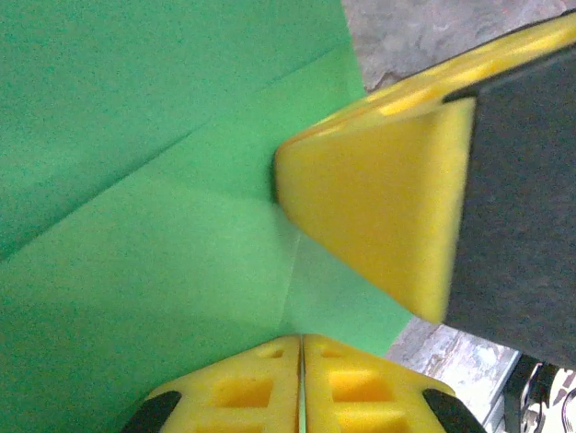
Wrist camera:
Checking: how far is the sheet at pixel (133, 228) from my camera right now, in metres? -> 0.060 metres
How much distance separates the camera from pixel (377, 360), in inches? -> 2.9 inches
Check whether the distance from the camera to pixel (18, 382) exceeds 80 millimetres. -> no
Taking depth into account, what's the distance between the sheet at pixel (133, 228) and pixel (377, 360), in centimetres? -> 5.4 centimetres
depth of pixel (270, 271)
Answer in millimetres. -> 83 millimetres
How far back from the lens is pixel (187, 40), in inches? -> 2.4 inches
